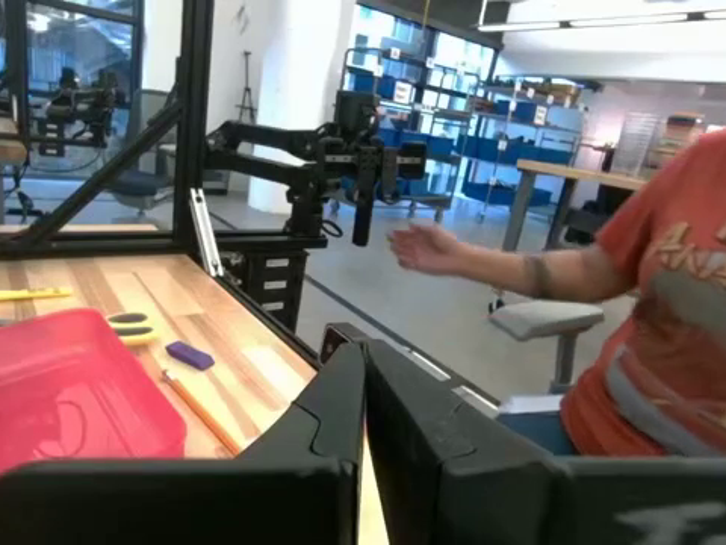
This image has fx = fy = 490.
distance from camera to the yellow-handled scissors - 50.9 centimeters
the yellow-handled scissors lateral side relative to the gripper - Left
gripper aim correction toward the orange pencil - 14.2 centimeters left and 18.2 centimeters down
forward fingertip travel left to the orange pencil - 28.6 centimeters
